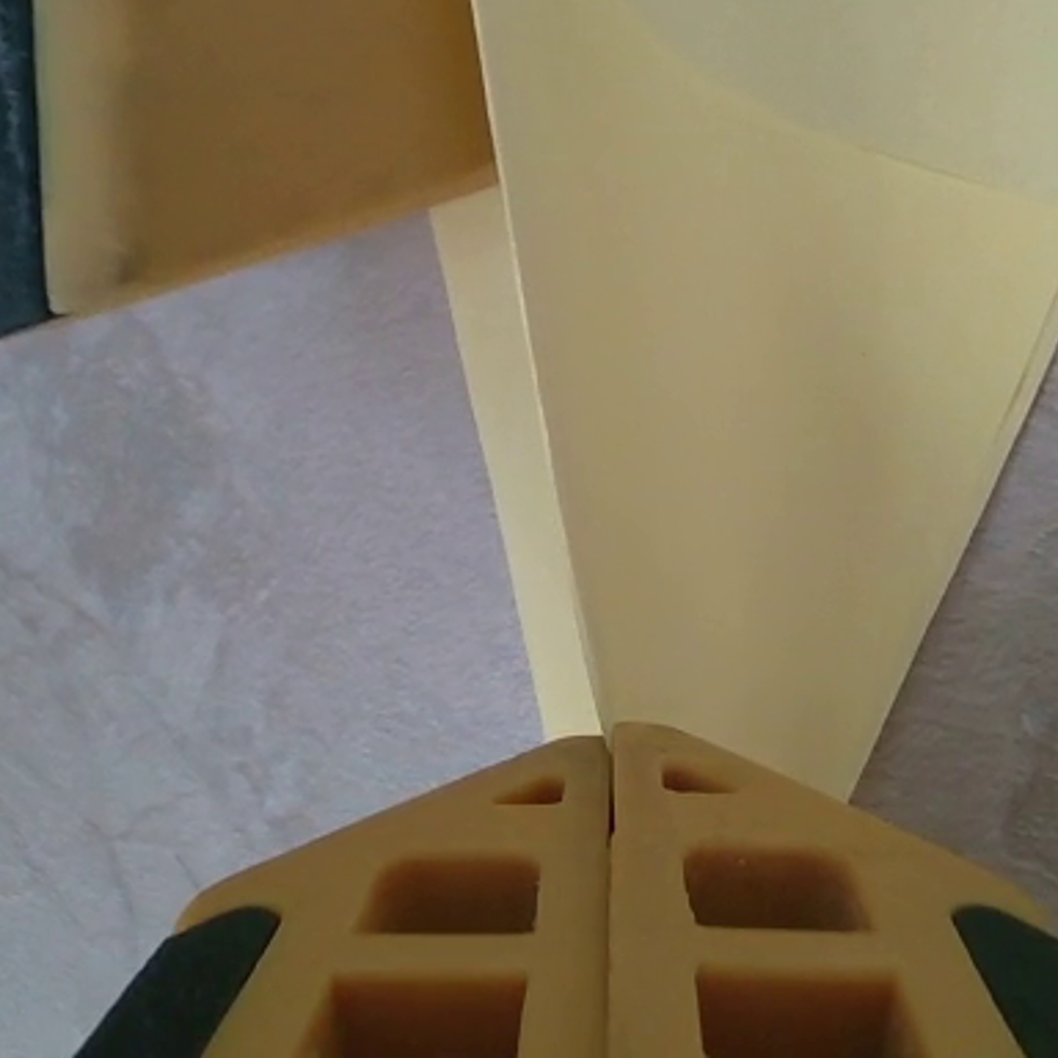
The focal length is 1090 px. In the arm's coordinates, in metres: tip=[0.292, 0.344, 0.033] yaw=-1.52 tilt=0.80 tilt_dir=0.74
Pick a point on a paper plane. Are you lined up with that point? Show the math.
Paper plane: at (838, 205)
Going straight down, the gripper lands at: (700, 752)
Error right in the image ~ 0.015 m
Error up in the image ~ 0.053 m
Image right, in the arm's axes = (cos(yaw), sin(yaw)) = (cos(-1.52), sin(-1.52)) = (0.051, -0.999)
Image up, in the arm's axes = (-sin(yaw), cos(yaw)) = (0.999, 0.051)
Move = error right * image right + error up * image up = 0.015 * (0.051, -0.999) + 0.053 * (0.999, 0.051) = (0.054, -0.012) m
Target = tip + move = (0.292, 0.344) + (0.054, -0.012) = (0.346, 0.332) m
Length of the move = sqrt(0.054**2 + (-0.012)**2) = 0.055 m
Lined up (within 0.02 m)? 0.055 >= 0.02, so no
